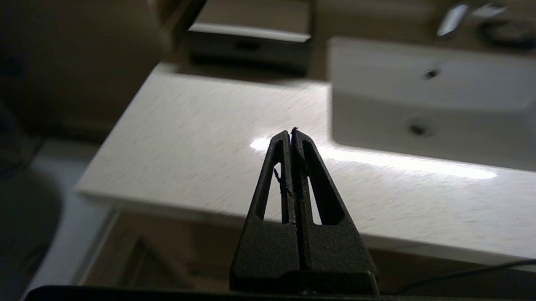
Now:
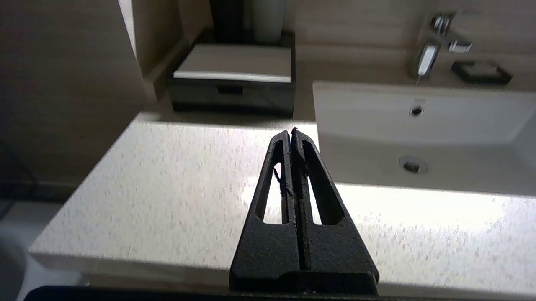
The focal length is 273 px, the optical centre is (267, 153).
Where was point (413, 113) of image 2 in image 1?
[429, 75]
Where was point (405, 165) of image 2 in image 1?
[411, 127]
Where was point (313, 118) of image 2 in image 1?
[327, 78]
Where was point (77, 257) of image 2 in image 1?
[114, 198]
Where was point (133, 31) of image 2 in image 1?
out of view
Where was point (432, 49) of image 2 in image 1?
[462, 8]
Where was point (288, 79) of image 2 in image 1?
[304, 38]
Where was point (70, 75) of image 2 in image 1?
[88, 21]
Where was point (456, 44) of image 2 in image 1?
[489, 5]
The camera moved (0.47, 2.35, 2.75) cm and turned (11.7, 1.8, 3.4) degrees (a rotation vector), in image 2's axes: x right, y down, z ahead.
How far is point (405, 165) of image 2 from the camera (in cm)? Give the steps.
In image 1: (411, 127)
Lens distortion: small
With the camera's turn undone = (411, 127) rotated by (-11.7, -1.8, -3.4) degrees = (400, 175)
Shift in y = 175 - 165 = 10 px
Pixels from centre = 175 - 153 = 22 px
Depth = (focal length × move down - pixels from centre × move ahead) / shift = (273 × 2.35 - 22 × 2.75) / 10 = (641.55 - 60.5) / 10 = 581.05 / 10 = 58.1 cm
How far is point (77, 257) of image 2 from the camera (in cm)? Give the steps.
In image 1: (114, 198)
Lens distortion: small
With the camera's turn undone = (114, 198) rotated by (-11.7, -1.8, -3.4) degrees = (98, 270)
Shift in x = 98 - 77 = 21 px
Pixels from centre = 98 - 267 = -169 px
Depth = (focal length × move right - pixels from centre × move ahead) / shift = (273 × 0.47 - (-169) × 2.75) / 21 = (128.31 - (-464.75)) / 21 = 593.06 / 21 = 28.2 cm
